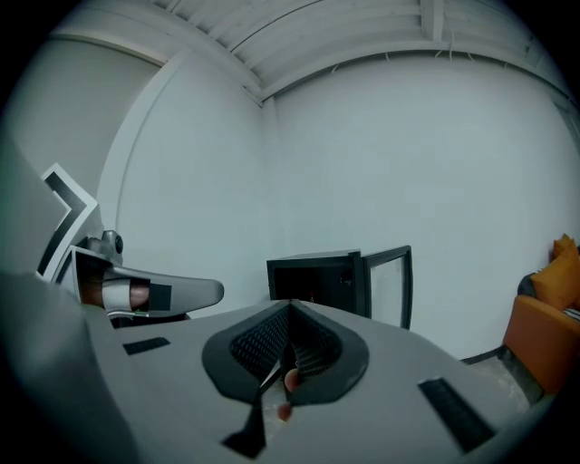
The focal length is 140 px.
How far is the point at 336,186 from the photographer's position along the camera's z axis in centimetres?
84.3

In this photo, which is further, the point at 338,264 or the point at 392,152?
the point at 392,152

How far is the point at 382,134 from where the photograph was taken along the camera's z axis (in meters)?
0.70

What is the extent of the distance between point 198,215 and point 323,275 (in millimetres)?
756

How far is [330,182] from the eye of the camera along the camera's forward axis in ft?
2.84

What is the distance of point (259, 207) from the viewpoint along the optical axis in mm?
1026

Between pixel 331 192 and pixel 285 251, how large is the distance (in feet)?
1.68

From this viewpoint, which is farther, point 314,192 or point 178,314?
point 314,192

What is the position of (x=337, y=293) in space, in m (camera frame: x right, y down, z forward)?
(0.261, 0.338, 0.704)

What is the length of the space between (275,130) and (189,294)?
1.41 metres

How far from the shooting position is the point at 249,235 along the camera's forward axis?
0.91 m

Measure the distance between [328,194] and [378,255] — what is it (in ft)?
1.90

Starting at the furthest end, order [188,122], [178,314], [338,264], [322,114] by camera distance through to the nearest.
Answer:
1. [322,114]
2. [188,122]
3. [338,264]
4. [178,314]

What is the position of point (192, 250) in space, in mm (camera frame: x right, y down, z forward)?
(-481, 89, 587)

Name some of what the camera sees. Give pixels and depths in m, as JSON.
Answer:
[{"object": "fridge", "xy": [317, 277], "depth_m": 0.762}]

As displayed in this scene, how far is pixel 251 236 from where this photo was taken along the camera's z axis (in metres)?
0.92

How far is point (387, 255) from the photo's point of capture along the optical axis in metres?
0.42

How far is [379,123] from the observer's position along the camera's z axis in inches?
27.76
